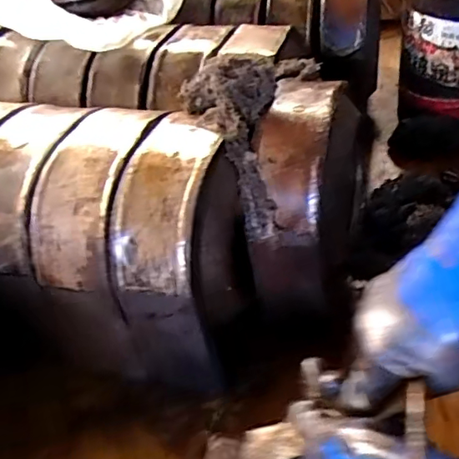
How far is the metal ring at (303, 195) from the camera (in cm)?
72.0
